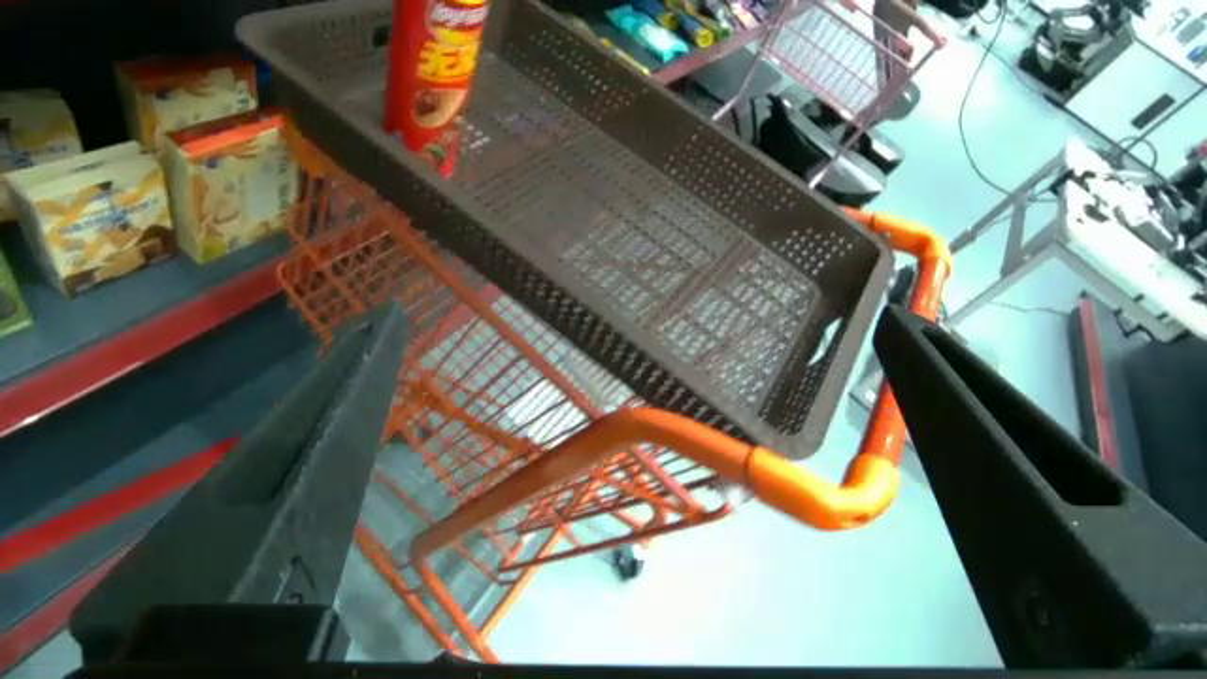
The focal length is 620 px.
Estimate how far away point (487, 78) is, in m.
0.692
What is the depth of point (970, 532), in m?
0.094
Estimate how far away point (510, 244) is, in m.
0.442
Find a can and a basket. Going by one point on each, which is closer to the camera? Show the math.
Can: at (434, 76), depth ≈ 47.5 cm
Basket: at (642, 246), depth ≈ 61.6 cm
Comparison: 47.5 < 61.6
Closer to the camera: can
